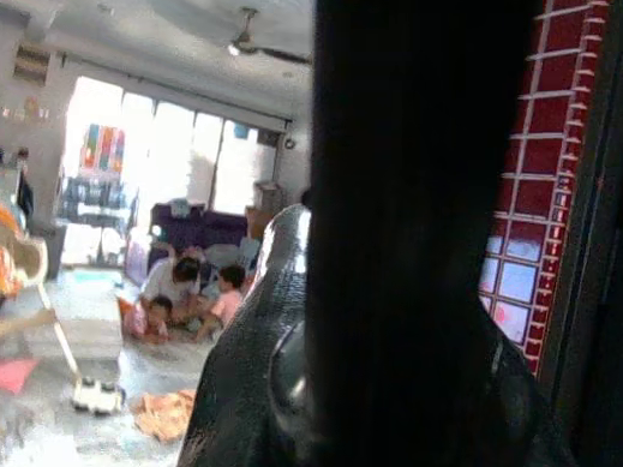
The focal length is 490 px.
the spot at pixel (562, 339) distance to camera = 23.5 inches
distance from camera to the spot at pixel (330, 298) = 2.4 inches
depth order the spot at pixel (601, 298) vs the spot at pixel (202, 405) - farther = the spot at pixel (601, 298)
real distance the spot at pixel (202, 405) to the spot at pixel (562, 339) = 24.6 inches
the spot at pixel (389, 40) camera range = 2.1 inches
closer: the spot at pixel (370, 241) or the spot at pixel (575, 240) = the spot at pixel (370, 241)
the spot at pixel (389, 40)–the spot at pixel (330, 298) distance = 1.2 inches
